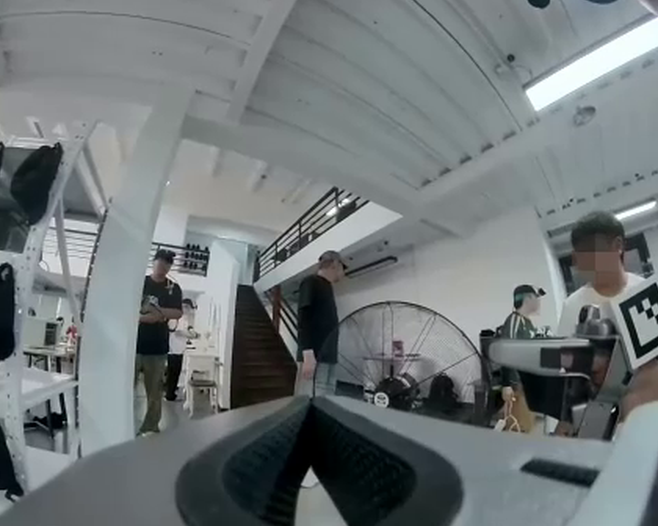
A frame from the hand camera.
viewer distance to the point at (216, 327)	3.5 m
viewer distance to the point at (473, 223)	3.3 m
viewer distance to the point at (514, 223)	2.8 m
